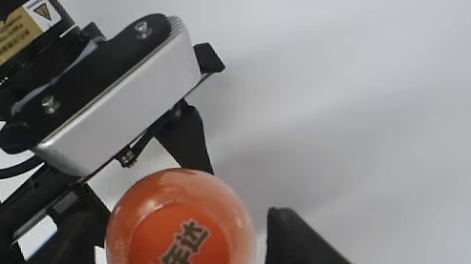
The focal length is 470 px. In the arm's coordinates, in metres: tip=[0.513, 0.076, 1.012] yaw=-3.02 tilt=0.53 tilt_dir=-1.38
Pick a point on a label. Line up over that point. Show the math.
Label: pixel (10, 35)
Going straight down, the gripper lands at: (182, 244)
Gap right in the image ≈ -0.081 m
Gap up in the image ≈ 0.088 m
Image right, in the arm's axes = (cos(yaw), sin(yaw)) = (cos(-3.02), sin(-3.02)) = (-0.993, -0.121)
Image up, in the arm's axes = (-sin(yaw), cos(yaw)) = (0.121, -0.993)
Move = gap right * image right + gap up * image up = -0.081 * (-0.993, -0.121) + 0.088 * (0.121, -0.993) = (0.091, -0.078) m
Target = tip + move = (0.513, 0.076) + (0.091, -0.078) = (0.604, -0.002) m
Distance to move = sqrt(0.091^2 + (-0.078)^2) = 0.120 m
Lined up already (within 0.02 m)? 0.120 >= 0.02, so no
